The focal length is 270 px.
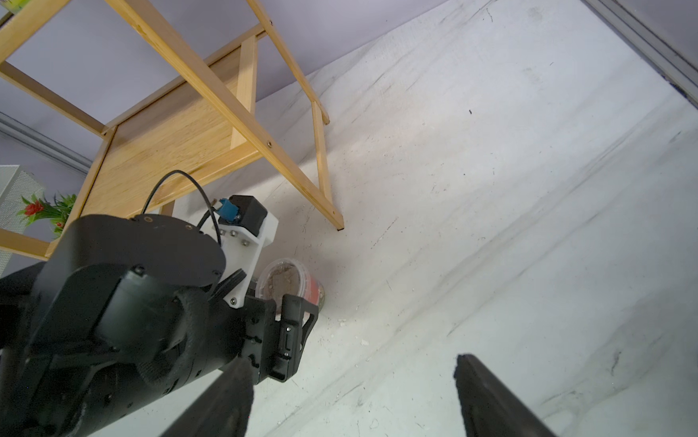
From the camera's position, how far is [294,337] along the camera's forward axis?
243mm

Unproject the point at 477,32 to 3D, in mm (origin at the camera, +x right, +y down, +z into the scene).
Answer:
(216, -291, 446)

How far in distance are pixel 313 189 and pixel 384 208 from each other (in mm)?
110

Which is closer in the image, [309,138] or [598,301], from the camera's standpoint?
[598,301]

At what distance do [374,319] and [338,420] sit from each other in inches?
4.22

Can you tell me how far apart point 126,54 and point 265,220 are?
572mm

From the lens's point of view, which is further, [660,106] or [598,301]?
[660,106]

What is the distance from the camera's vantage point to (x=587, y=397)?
0.743 feet

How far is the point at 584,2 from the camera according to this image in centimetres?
39.3

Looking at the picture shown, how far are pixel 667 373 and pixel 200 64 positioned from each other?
0.428 m

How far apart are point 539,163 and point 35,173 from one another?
108.8 cm

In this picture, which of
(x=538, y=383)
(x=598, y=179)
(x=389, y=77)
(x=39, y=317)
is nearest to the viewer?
(x=39, y=317)

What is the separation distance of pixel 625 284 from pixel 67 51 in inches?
37.21

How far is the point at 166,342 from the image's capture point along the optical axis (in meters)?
0.142

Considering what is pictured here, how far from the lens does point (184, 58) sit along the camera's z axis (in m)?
0.181

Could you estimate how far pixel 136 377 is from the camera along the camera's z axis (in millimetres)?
155

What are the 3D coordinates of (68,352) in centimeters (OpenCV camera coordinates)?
(-12.6, 5.6, 12.1)

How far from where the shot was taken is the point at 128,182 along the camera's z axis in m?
0.347

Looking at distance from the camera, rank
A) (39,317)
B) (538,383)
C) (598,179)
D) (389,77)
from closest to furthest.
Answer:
(39,317) < (538,383) < (598,179) < (389,77)

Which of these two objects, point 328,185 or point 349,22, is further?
point 349,22

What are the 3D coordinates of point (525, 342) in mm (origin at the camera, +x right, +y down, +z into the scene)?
(172, 113, 258)

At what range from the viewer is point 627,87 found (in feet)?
1.034

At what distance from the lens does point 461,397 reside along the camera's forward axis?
0.304 feet
